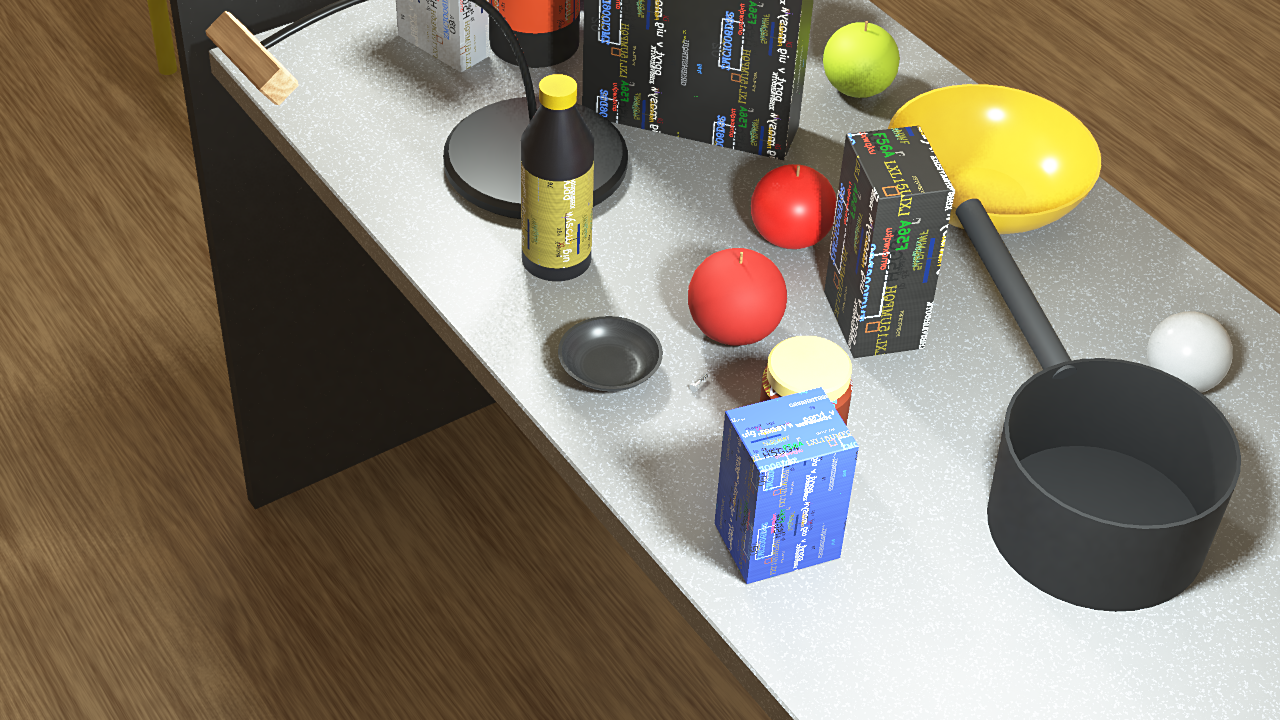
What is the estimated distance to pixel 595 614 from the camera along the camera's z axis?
2.278 meters

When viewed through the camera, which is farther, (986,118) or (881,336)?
(986,118)

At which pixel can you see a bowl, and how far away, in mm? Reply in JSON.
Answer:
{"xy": [1006, 152], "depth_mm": 1781}

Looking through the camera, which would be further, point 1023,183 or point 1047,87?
point 1047,87

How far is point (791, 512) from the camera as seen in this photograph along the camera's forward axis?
137.9cm

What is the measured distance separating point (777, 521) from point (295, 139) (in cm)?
65.2

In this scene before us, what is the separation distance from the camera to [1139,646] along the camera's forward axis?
54.79 inches

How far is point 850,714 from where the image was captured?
134.0cm

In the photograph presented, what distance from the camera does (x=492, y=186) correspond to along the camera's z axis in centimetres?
170.8

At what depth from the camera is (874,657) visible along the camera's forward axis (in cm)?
137.6

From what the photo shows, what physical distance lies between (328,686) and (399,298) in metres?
0.458

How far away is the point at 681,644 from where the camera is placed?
88.61 inches

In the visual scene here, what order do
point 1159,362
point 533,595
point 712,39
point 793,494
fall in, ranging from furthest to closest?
point 533,595, point 712,39, point 1159,362, point 793,494

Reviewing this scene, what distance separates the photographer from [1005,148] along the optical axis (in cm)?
178.2

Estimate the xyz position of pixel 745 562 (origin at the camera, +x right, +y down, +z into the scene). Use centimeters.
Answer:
(7.7, 14.7, 141.0)

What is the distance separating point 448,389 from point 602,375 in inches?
35.86

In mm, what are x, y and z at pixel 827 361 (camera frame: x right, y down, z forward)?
(139, 1, 1444)

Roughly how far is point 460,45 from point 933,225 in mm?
549
